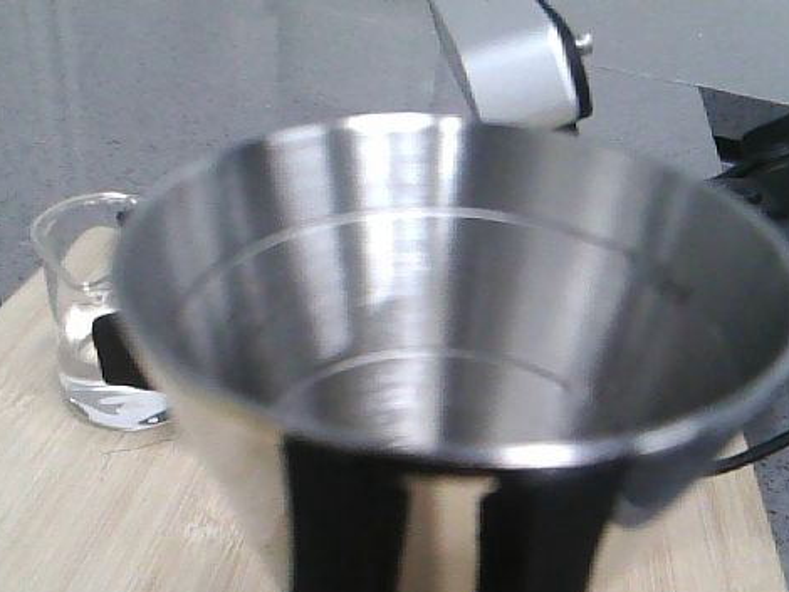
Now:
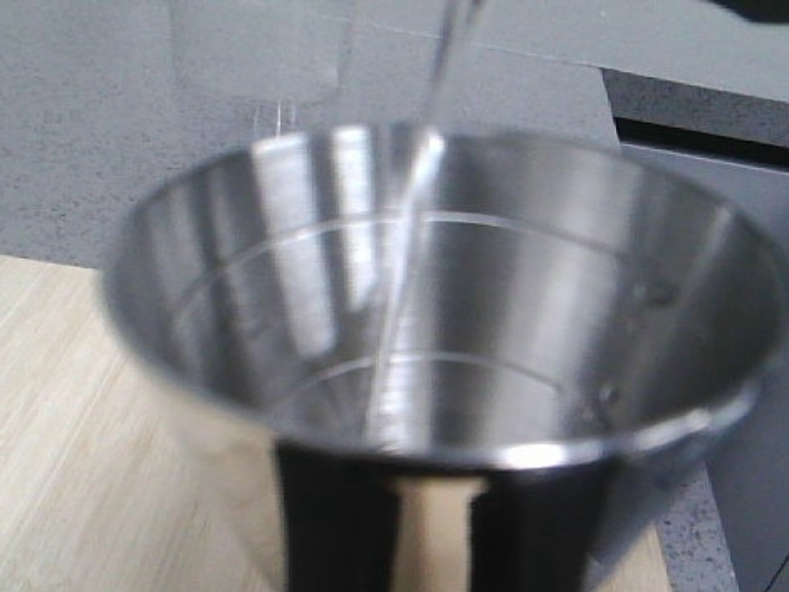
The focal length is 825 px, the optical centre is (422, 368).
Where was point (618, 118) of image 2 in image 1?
[717, 136]
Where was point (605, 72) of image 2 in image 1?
[703, 91]
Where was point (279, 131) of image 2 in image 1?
hidden
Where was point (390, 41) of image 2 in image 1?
hidden
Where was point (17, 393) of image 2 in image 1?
hidden
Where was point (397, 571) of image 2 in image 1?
on the gripper
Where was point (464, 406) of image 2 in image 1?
moved
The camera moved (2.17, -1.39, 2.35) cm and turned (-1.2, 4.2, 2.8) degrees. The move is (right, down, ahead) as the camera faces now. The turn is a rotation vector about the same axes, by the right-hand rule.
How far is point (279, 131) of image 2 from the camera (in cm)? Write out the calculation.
In image 1: hidden, so can't triangulate
Depth ≈ 50.5 cm
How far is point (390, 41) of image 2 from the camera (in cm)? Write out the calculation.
In image 1: hidden, so can't triangulate
Depth ≈ 68.3 cm
